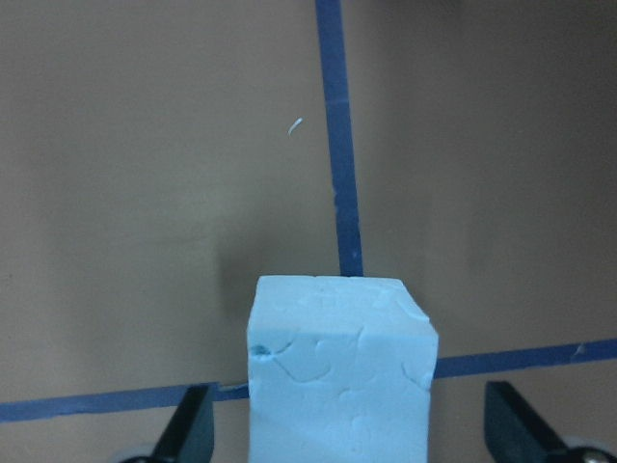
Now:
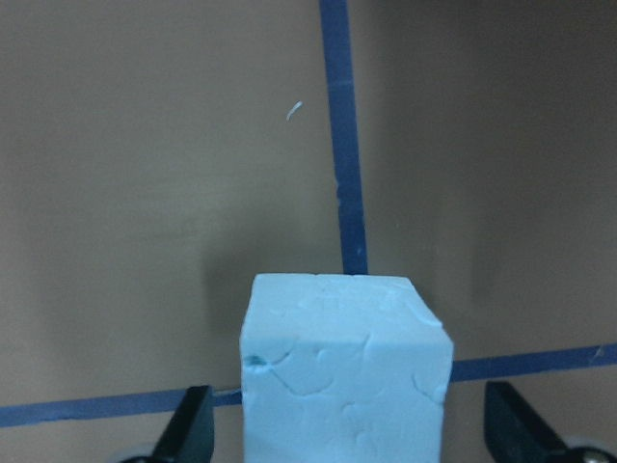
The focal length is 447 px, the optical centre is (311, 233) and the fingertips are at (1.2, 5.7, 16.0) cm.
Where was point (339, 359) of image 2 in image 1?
[336, 349]
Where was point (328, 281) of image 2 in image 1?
[326, 281]
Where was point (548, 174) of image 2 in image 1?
[532, 179]
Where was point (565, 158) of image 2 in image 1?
[549, 164]
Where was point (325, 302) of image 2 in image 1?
[323, 300]
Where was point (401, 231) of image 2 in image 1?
[394, 235]
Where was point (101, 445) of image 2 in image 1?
[113, 438]
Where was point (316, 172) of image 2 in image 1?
[315, 182]
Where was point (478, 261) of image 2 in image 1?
[465, 263]
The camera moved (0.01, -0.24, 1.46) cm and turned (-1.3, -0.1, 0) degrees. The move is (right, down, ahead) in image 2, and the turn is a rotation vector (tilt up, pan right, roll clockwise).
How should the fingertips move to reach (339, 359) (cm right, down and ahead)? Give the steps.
In image 1: (336, 349)
Lens distortion: small
Corrected for the turn = (336, 349) rotated by (1.3, 0.1, 0) degrees = (337, 338)
Disparity in y = 338 - 359 = -21 px
Pixels from centre = 338 - 233 = 105 px
Depth = (focal length * move down - pixels from centre * move ahead) / disparity = (447 * (-0.24) - 105 * 1.46) / (-21) = (-107.28 - 153.3) / (-21) = -260.58 / (-21) = 12.4 cm
Right of the camera = (x - centre x) * depth / focal length = (339 - 311) * 12.4 / 447 = 0.8 cm
Down from the camera = (y - centre y) * depth / focal length = (359 - 233) * 12.4 / 447 = 3.5 cm
Offset = (right, down, depth) - fingertips = (0.8, 3.5, 12.4) - (1.2, 5.7, 16.0) = (-0.4, -2.2, -3.6) cm
Would closing now pinch that exact spot? no
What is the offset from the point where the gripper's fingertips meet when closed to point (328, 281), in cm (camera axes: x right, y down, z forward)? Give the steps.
In image 1: (326, 281)
Lens distortion: small
Corrected for the turn = (326, 281) rotated by (1.3, 0.1, 0) degrees = (327, 271)
Disparity in y = 271 - 281 = -10 px
Pixels from centre = 271 - 233 = 38 px
Depth = (focal length * move down - pixels from centre * move ahead) / disparity = (447 * (-0.24) - 38 * 1.46) / (-10) = (-107.28 - 55.48) / (-10) = -162.76 / (-10) = 16.3 cm
Right of the camera = (x - centre x) * depth / focal length = (328 - 311) * 16.3 / 447 = 0.6 cm
Down from the camera = (y - centre y) * depth / focal length = (281 - 233) * 16.3 / 447 = 1.8 cm
Offset = (right, down, depth) - fingertips = (0.6, 1.8, 16.3) - (1.2, 5.7, 16.0) = (-0.6, -3.9, 0.3) cm
Would closing now pinch that exact spot? no
